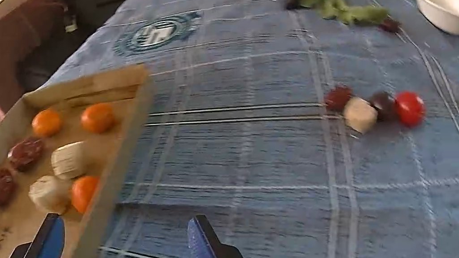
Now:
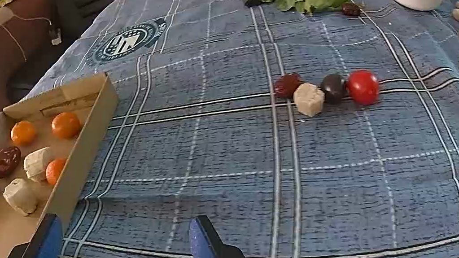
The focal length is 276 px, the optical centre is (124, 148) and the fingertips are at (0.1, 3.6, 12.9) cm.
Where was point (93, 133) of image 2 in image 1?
[133, 131]
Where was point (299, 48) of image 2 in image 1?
[345, 59]
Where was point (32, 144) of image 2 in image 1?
[57, 136]
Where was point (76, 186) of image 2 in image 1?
[115, 188]
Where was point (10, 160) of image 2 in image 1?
[33, 153]
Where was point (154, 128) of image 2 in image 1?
[199, 129]
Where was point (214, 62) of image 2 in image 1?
[260, 65]
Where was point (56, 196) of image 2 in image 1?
[96, 199]
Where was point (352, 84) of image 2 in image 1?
[400, 104]
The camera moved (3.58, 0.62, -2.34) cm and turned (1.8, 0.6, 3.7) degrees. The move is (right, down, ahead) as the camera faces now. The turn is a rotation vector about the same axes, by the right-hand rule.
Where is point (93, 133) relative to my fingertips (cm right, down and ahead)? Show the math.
Match in image 1: (133, 131)
Lens distortion: small
With the camera's turn undone = (133, 131) rotated by (-1.8, -0.6, -3.7) degrees = (129, 139)
Shift in x = 129 - 93 = 36 px
Pixels from centre = 129 - 124 = 5 px
Depth = (focal length * move right - pixels from centre * move ahead) / shift = (276 * 3.58 - 5 * (-2.34)) / 36 = (988.08 - (-11.7)) / 36 = 999.78 / 36 = 27.8 cm
Right of the camera = (x - centre x) * depth / focal length = (93 - 124) * 27.8 / 276 = -3.1 cm
Down from the camera = (y - centre y) * depth / focal length = (133 - 148) * 27.8 / 276 = -1.5 cm
From the fingertips = (right, down, depth) - fingertips = (-3.1, -1.5, 27.8) - (0.1, 3.6, 12.9) = (-3.2, -5.1, 14.9) cm
Between the fingers? no
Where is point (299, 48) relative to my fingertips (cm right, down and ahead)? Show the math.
Match in image 1: (345, 59)
Lens distortion: too large to triangulate
Depth by eye: about 23.8 cm
Right of the camera: about 18.7 cm
Down from the camera: about -10.7 cm
From the fingertips = (right, down, depth) - fingertips = (18.7, -10.7, 23.8) - (0.1, 3.6, 12.9) = (18.6, -14.3, 10.9) cm
Between the fingers? no
